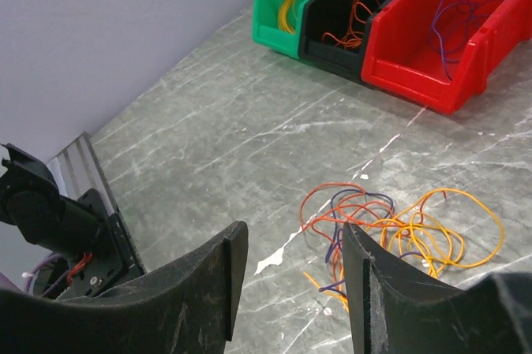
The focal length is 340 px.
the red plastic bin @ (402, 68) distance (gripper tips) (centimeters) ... 27.8
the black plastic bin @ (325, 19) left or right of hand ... right
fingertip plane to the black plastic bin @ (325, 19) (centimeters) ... 39.5
